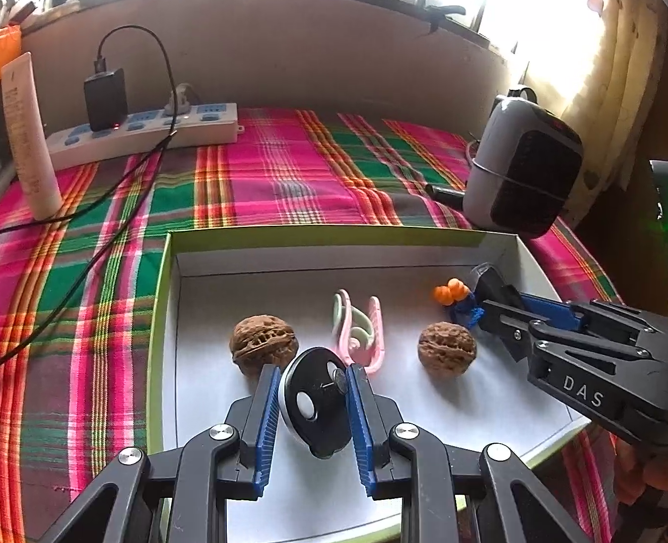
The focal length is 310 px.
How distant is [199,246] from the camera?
149mm

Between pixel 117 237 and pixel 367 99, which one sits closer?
pixel 117 237

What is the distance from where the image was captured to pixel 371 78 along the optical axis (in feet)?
1.456

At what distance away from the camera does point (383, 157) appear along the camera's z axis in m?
0.332

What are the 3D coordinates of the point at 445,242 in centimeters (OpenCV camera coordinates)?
(7.5, -2.0, 19.7)

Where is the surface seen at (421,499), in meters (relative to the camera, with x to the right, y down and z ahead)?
(0.020, 0.048, 0.051)

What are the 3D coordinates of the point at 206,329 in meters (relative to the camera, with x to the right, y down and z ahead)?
(-0.064, 0.029, 0.143)

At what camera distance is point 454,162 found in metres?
0.384

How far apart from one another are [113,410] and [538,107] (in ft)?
1.154

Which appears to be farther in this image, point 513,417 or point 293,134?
point 293,134

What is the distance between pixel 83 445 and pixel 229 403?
0.078m

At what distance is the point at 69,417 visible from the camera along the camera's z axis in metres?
0.093

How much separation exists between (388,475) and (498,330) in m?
0.128

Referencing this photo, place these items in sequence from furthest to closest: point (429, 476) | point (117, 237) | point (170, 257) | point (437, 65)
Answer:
1. point (437, 65)
2. point (117, 237)
3. point (170, 257)
4. point (429, 476)

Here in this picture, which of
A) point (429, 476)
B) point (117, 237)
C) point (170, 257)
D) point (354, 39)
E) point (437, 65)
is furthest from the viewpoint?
point (437, 65)

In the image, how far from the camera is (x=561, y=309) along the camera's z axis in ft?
0.493

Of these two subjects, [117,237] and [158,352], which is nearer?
[158,352]

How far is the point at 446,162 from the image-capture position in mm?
376

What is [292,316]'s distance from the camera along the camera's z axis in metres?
0.159

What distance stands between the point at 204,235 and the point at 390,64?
1.552 feet

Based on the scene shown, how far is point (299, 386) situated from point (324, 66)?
0.478m

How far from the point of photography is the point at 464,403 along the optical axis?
0.474 feet

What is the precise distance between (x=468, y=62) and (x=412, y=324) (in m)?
0.576
